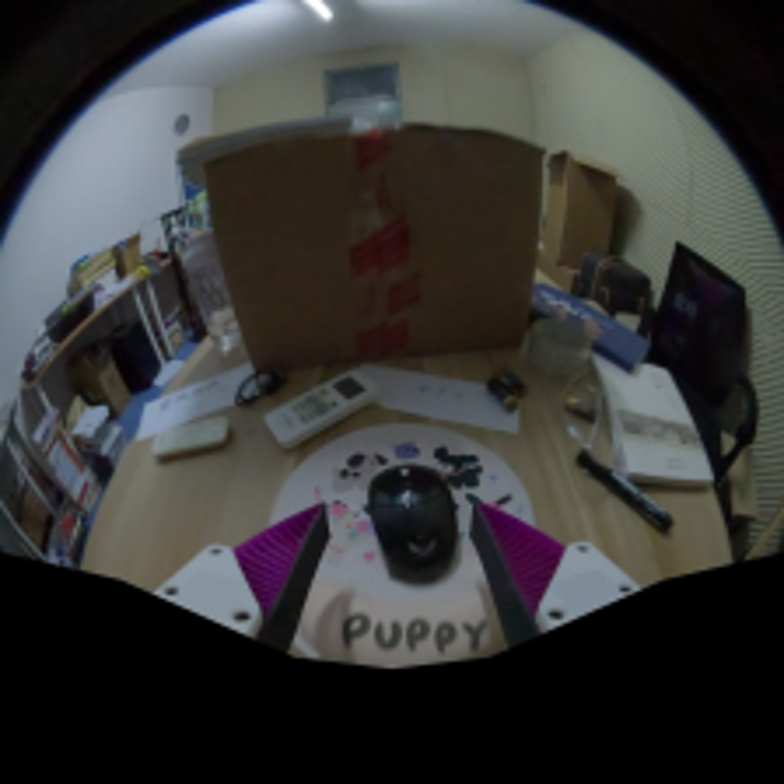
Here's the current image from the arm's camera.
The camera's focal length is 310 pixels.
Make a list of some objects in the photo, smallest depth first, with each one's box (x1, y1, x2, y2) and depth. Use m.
- round mouse pad: [273, 424, 536, 665], 0.169 m
- black computer mouse: [368, 466, 458, 584], 0.203 m
- white remote control: [154, 416, 228, 458], 0.318 m
- cardboard box: [206, 126, 542, 368], 0.328 m
- white remote control: [266, 371, 378, 448], 0.330 m
- clear plastic cup: [525, 318, 592, 382], 0.365 m
- white paper sheet: [360, 364, 518, 434], 0.376 m
- black cable: [234, 371, 287, 406], 0.394 m
- white paper sheet: [136, 364, 252, 441], 0.399 m
- cardboard box: [542, 150, 620, 270], 1.305 m
- white paper sheet: [154, 360, 182, 388], 1.796 m

